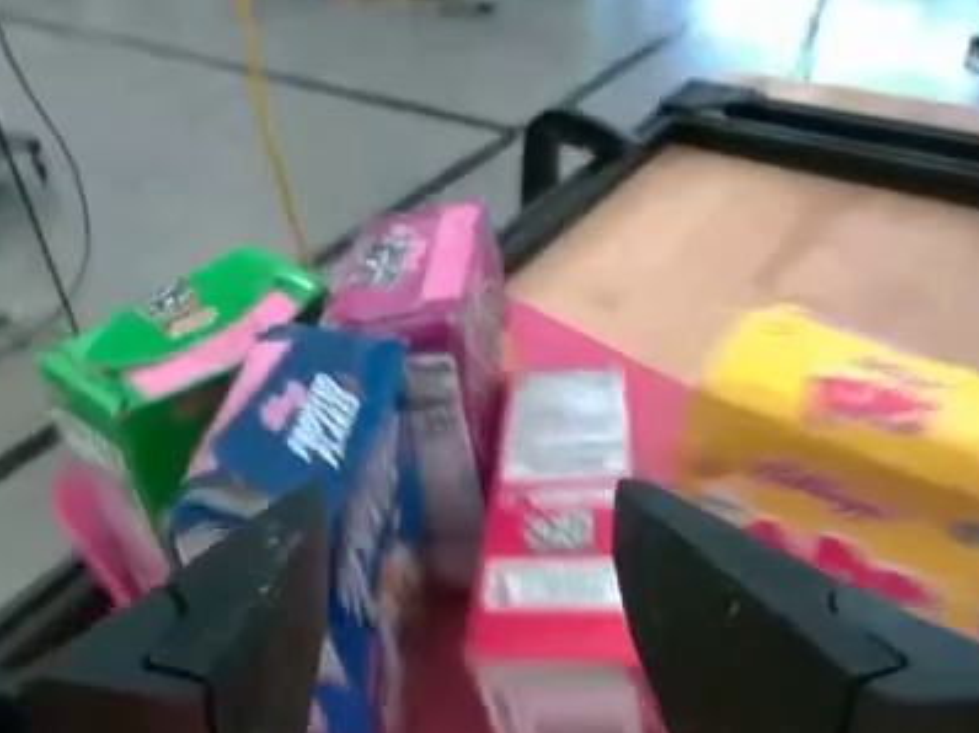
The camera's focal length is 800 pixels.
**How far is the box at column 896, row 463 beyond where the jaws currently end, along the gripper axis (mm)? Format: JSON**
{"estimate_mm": 58}

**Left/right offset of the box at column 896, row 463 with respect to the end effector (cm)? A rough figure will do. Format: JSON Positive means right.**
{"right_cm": 10}

